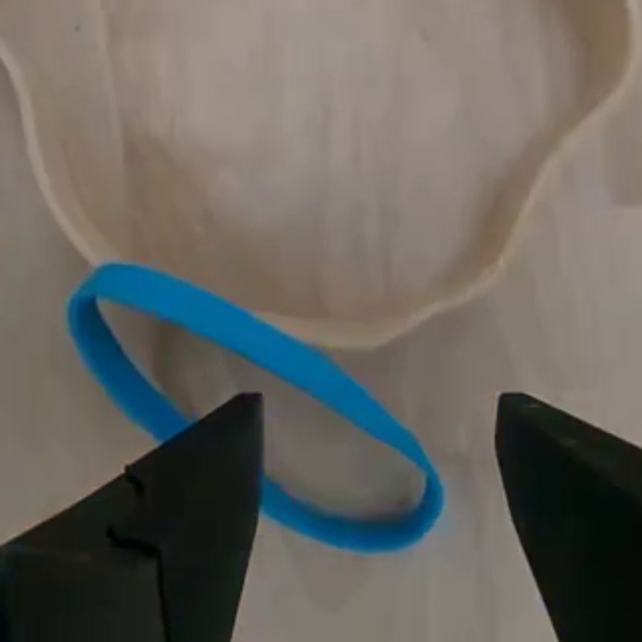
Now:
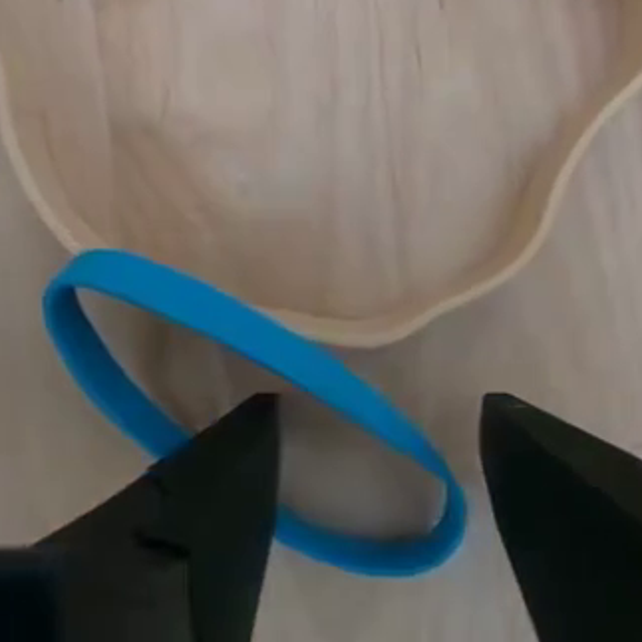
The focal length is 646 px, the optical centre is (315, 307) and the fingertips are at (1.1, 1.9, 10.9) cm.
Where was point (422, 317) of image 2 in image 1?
[408, 320]
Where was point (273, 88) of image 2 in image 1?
[270, 111]
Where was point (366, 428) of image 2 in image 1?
[354, 421]
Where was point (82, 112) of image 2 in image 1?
[99, 134]
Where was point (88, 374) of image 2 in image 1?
[107, 374]
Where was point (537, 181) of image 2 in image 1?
[510, 198]
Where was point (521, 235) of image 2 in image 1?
[496, 246]
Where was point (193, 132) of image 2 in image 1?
[198, 150]
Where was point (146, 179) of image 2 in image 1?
[156, 194]
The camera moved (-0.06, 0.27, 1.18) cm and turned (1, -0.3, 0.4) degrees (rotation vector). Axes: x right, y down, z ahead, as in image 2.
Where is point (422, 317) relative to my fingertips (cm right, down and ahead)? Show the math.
Match in image 1: (408, 320)
Lens distortion: small
With the camera's turn undone = (408, 320) rotated by (-1, 0.3, -0.4) degrees = (412, 331)
Disparity in y = 331 - 317 = 14 px
Pixels from centre = 331 - 307 = 24 px
Depth = (focal length * move down - pixels from centre * move ahead) / disparity = (646 * 0.27 - 24 * 1.18) / 14 = (174.42 - 28.32) / 14 = 146.1 / 14 = 10.4 cm
Right of the camera = (x - centre x) * depth / focal length = (422 - 315) * 10.4 / 646 = 1.7 cm
Down from the camera = (y - centre y) * depth / focal length = (317 - 307) * 10.4 / 646 = 0.2 cm
Offset = (right, down, depth) - fingertips = (1.7, 0.2, 10.4) - (1.1, 1.9, 10.9) = (0.6, -1.7, -0.5) cm
Between the fingers? maybe
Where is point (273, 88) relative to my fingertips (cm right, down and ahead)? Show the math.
Match in image 1: (270, 111)
Lens distortion: small
With the camera's turn undone = (270, 111) rotated by (-1, 0.3, -0.4) degrees = (272, 124)
Disparity in y = 124 - 88 = 36 px
Pixels from centre = 124 - 307 = -183 px
Depth = (focal length * move down - pixels from centre * move ahead) / disparity = (646 * 0.27 - (-183) * 1.18) / 36 = (174.42 - (-215.94)) / 36 = 390.36 / 36 = 10.8 cm
Right of the camera = (x - centre x) * depth / focal length = (273 - 315) * 10.8 / 646 = -0.7 cm
Down from the camera = (y - centre y) * depth / focal length = (88 - 307) * 10.8 / 646 = -3.7 cm
Offset = (right, down, depth) - fingertips = (-0.7, -3.7, 10.8) - (1.1, 1.9, 10.9) = (-1.8, -5.6, -0.1) cm
Between the fingers? no
